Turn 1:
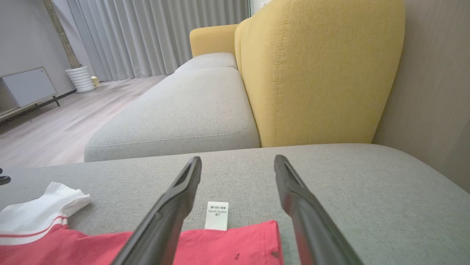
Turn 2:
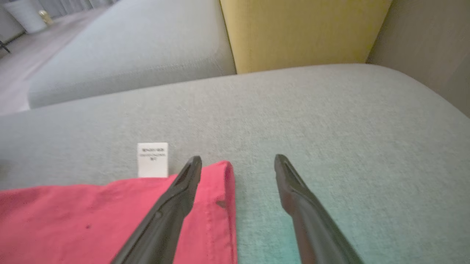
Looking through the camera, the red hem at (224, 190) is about 140 millimeters away.
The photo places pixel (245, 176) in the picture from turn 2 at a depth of 164 millimeters.
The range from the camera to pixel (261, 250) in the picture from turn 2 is 127 millimeters.
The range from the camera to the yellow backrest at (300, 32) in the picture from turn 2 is 342 millimeters.
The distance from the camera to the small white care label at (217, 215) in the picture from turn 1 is 217 millimeters.
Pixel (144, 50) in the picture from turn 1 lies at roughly 3242 millimeters from the camera.
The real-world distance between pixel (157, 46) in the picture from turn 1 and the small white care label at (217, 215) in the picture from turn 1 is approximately 3799 millimeters.
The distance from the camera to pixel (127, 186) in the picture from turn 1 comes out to 299 millimeters.
